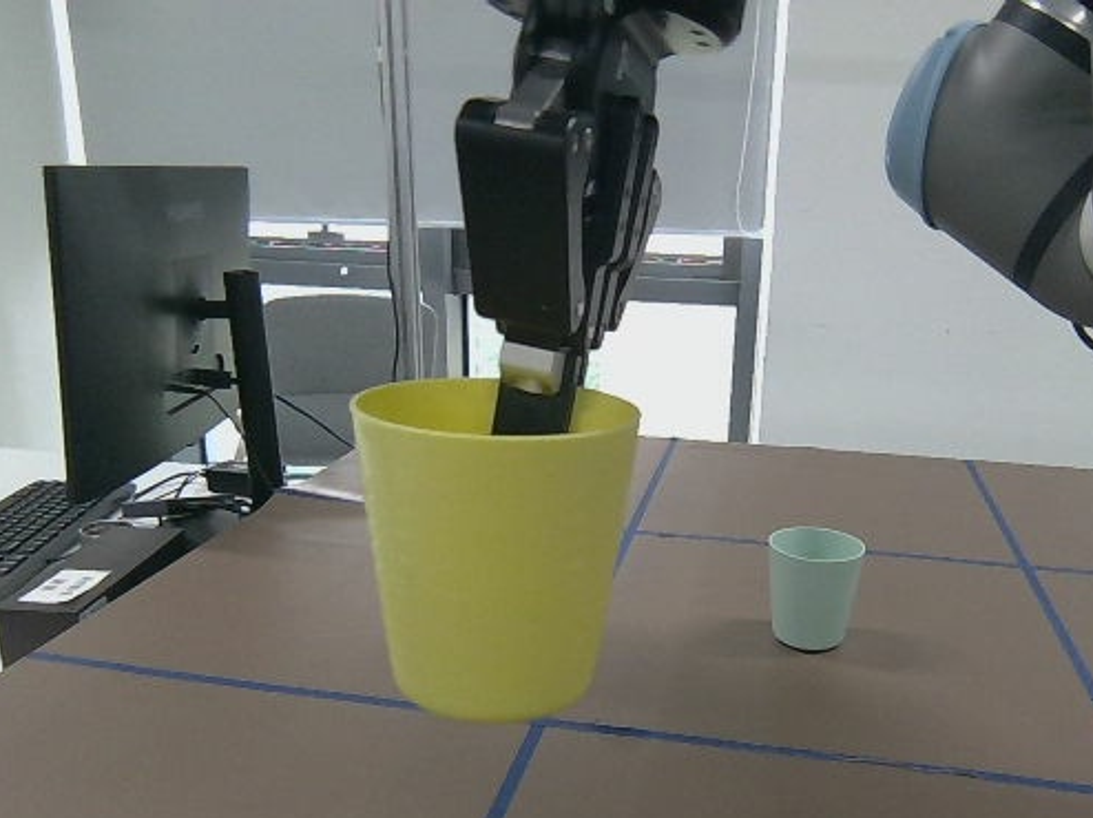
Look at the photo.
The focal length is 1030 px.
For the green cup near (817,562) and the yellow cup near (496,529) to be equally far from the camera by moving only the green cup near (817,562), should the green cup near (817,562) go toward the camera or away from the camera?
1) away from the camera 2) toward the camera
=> 2
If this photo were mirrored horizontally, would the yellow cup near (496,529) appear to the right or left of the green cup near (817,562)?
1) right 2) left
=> 1
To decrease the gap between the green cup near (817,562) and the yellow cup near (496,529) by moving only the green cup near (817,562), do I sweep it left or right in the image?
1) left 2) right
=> 1
